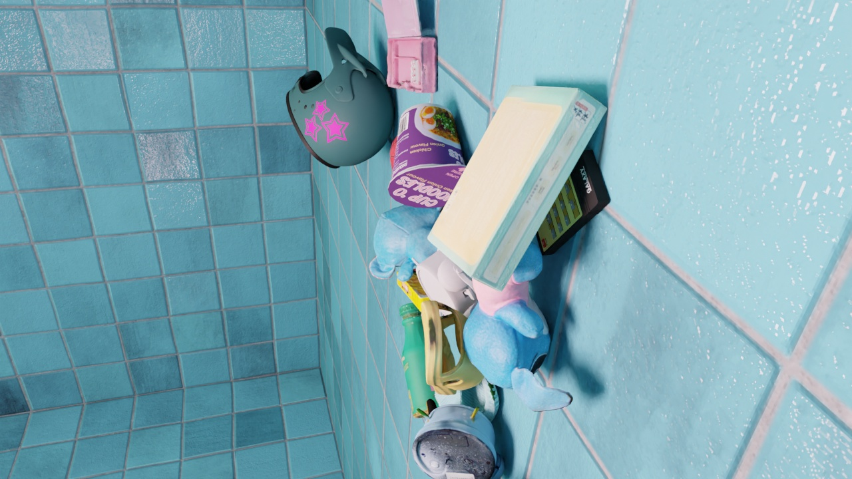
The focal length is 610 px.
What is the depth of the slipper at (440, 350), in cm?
79.6
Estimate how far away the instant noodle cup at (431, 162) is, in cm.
90.2
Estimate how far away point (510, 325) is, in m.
0.616
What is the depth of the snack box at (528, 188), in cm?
60.9
